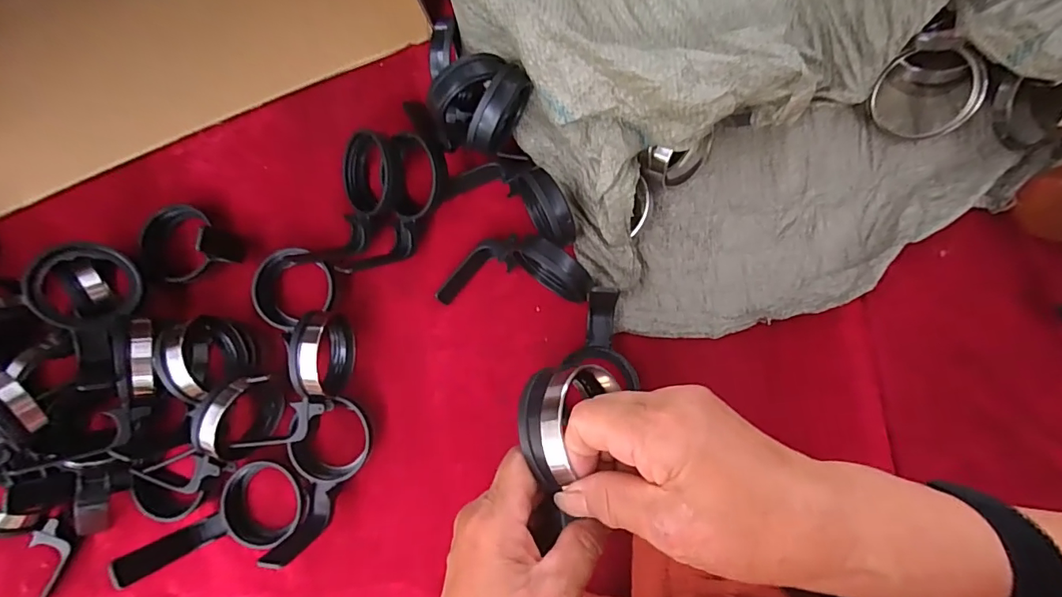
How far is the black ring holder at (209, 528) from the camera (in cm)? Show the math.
Edges: (119, 588), (285, 467)
Real size: about 16.5 cm
Size in the image = sqrt((285 - 119)^2 + (588 - 467)^2) = 205 px
Focal length: about 480 px
Depth = focal length * real size / size in the image = 480 * 16.5 / 205 = 38.6 cm
